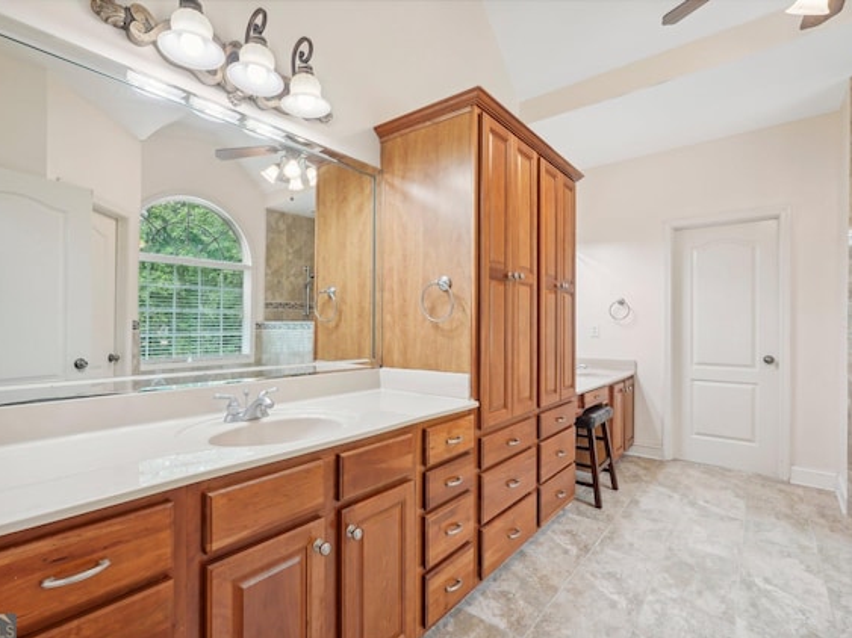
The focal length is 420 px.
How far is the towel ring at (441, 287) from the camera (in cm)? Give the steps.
Edges: (440, 276), (440, 323)
Physical size ≈ 20.9 cm
Apparent size = 323 - 276 = 47 px
Depth = focal length · physical size / apparent size = 420 · 20.9 / 47 = 186.8 cm
